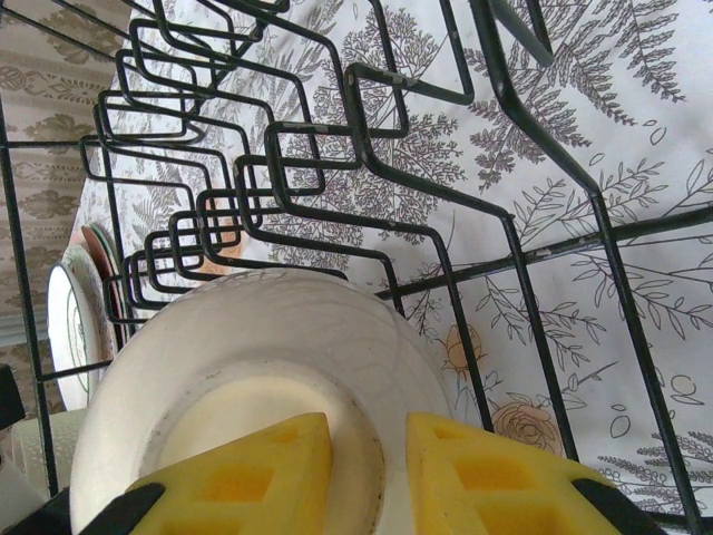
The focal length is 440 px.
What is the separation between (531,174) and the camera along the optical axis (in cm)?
15.2

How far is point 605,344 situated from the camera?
0.458 feet

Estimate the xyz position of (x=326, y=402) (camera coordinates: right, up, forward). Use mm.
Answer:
(-7, -29, 93)

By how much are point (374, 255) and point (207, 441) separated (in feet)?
0.407

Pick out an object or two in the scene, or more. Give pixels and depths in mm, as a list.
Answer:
- bowl (256, 346): 100 mm

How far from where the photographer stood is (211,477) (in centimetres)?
6.6

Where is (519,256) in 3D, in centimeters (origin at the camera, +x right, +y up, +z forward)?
(5.7, 0.4, 15.5)

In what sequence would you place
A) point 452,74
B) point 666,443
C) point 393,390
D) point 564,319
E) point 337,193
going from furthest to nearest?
point 337,193 > point 452,74 > point 564,319 > point 666,443 > point 393,390

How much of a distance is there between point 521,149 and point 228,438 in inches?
5.15

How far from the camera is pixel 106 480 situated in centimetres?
9.7

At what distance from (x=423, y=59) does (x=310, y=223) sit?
10.2 cm

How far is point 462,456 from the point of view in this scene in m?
0.071

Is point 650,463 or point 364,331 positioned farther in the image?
point 650,463

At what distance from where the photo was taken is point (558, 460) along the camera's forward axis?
6.8cm

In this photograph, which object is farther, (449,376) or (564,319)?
(449,376)

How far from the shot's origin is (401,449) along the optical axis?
9.5cm

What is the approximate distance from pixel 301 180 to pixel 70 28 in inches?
14.46

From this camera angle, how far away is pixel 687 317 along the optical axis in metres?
0.124
